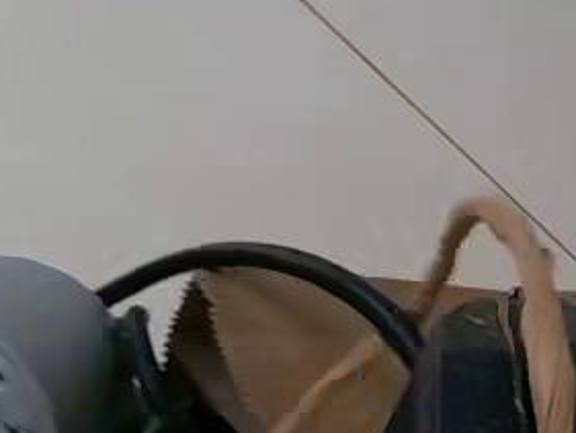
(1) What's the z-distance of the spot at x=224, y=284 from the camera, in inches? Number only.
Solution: 6.8
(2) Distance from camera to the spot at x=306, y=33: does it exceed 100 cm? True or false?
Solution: false
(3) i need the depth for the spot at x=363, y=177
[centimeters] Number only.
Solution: 42.8
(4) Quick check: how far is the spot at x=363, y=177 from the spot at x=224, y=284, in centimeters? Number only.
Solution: 26.2
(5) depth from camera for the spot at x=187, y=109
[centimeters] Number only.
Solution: 49.0
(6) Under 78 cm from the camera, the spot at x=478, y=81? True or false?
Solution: true
